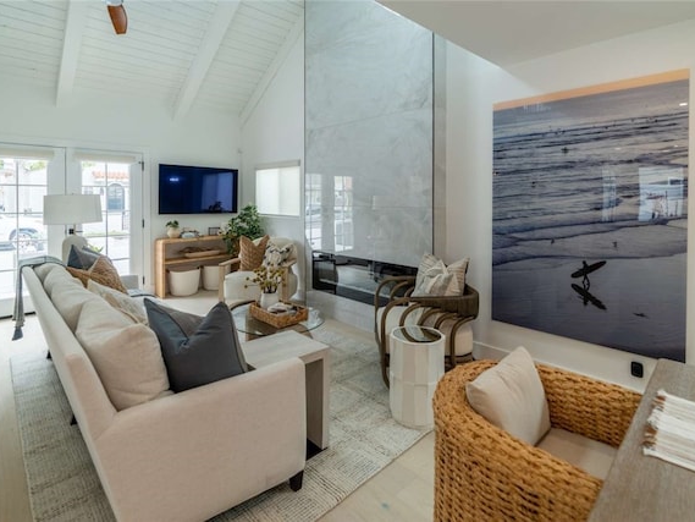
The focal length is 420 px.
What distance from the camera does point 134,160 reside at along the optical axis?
18.2 ft

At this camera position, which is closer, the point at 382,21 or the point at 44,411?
the point at 44,411

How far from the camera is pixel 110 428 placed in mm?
1353

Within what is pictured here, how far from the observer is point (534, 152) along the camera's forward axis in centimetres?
310

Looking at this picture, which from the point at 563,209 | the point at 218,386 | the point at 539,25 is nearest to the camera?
the point at 218,386

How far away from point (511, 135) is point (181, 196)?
15.1 feet

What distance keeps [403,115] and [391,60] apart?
0.55 m

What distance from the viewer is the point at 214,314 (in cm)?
162

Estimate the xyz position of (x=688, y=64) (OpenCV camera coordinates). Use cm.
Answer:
(198, -114, 248)

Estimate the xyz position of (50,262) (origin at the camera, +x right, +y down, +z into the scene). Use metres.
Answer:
(-2.43, 0.01, 3.33)

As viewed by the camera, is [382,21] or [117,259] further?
[117,259]

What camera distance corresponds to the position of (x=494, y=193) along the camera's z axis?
3357 millimetres

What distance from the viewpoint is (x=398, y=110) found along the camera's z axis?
386cm

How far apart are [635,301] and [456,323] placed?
1.13 metres

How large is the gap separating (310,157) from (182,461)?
390 cm

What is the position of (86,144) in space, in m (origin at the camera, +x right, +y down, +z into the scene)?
(-3.26, -1.45, 5.10)

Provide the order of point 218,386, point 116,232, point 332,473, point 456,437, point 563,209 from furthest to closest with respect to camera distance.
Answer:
point 116,232
point 563,209
point 332,473
point 218,386
point 456,437

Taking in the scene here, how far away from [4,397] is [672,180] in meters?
4.58

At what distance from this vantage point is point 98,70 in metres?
4.82

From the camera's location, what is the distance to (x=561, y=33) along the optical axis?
2.61m

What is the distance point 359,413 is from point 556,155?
2.25 m

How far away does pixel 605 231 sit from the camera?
2821mm

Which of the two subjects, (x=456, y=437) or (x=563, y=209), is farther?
(x=563, y=209)
